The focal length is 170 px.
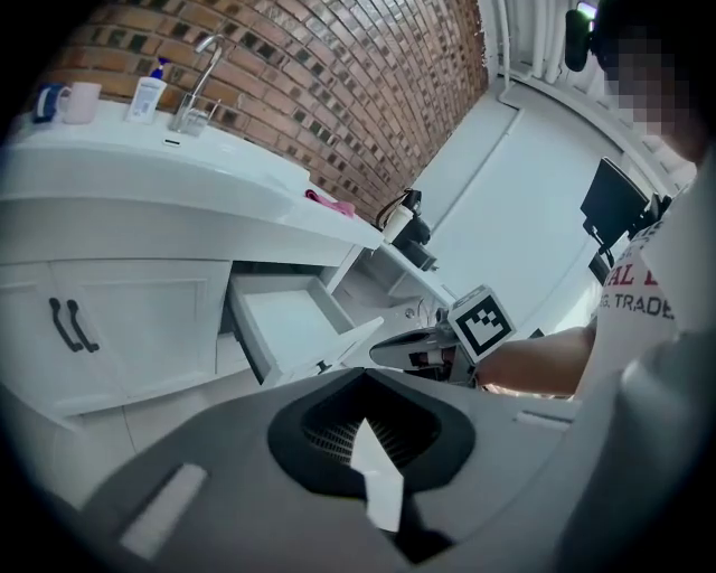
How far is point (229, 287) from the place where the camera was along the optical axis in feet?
0.963

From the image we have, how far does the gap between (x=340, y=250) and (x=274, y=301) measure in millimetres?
221

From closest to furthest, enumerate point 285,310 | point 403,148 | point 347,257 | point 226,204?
point 226,204
point 285,310
point 347,257
point 403,148

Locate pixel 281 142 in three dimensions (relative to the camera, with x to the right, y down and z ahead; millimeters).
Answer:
(-345, -612, 572)

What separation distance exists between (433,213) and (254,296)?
1.450 m

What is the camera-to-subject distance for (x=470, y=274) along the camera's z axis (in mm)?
1183

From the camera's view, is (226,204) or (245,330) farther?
(245,330)

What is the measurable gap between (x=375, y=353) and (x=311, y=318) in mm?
240

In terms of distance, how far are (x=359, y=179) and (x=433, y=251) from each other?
807mm

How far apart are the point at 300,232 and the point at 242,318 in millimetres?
195

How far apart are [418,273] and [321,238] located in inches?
20.22

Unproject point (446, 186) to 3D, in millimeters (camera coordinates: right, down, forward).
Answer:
(759, -845, 1268)

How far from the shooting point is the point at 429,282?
71.1 cm

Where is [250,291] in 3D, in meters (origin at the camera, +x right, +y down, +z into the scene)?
(-0.260, 0.021, 0.356)

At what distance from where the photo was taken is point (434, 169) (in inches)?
51.95

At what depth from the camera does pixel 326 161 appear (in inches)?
30.56

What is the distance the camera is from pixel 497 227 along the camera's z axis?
1074 millimetres

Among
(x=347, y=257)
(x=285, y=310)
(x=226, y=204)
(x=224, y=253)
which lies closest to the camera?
(x=226, y=204)

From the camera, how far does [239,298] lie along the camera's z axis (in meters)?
0.278

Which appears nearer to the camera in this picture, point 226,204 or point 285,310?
point 226,204

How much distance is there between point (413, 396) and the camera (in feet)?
0.217

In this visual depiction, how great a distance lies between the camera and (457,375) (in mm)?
176

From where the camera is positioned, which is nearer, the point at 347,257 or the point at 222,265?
the point at 222,265
